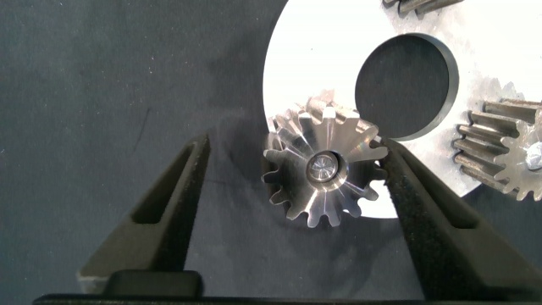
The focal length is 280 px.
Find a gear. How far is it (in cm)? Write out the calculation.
Position in the image: (323, 156)
Endpoints: (265, 149), (371, 179)
Size in the image = sqrt((371 - 265)**2 + (179 - 149)**2) = 110 px
Physical size ~ 4.4 cm
Distance = focal length * physical size / size in the image = 280 * 4.4 / 110 = 11.2 cm
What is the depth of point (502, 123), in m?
0.121
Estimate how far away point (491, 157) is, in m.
0.121
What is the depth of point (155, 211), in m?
0.083
